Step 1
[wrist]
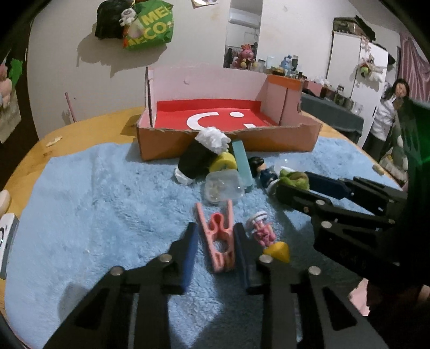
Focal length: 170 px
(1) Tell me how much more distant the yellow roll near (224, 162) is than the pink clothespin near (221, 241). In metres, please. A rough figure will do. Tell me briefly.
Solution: I'd say 0.04 metres.
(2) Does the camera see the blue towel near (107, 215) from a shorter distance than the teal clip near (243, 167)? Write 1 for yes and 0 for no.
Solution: 1
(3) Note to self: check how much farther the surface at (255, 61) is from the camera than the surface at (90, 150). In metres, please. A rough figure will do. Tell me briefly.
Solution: The surface at (255, 61) is farther by 0.83 metres.
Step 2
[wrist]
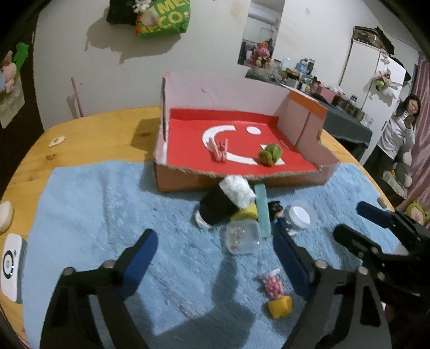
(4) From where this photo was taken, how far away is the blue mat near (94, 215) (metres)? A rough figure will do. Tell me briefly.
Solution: 0.15 metres or so.
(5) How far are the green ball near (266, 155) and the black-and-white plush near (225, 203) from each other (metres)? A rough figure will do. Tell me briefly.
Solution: Close to 0.13 metres.
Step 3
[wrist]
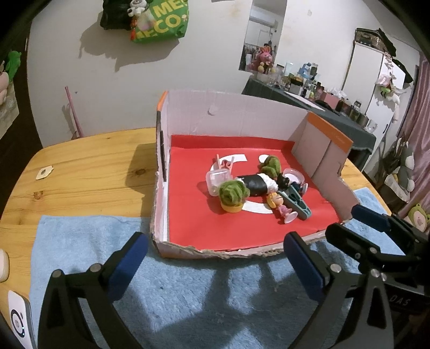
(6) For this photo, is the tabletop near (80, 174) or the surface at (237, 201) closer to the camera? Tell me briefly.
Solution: It looks like the surface at (237, 201) is nearer.
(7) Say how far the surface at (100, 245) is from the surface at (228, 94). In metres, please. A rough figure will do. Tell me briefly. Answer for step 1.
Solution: About 0.39 metres apart.
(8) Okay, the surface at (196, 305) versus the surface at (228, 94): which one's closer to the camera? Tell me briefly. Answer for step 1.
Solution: The surface at (196, 305), it seems.
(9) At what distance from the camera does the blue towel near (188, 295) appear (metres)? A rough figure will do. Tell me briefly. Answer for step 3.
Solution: The depth is 0.13 metres.
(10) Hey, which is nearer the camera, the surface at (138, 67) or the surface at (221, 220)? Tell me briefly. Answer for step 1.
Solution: The surface at (221, 220), I think.
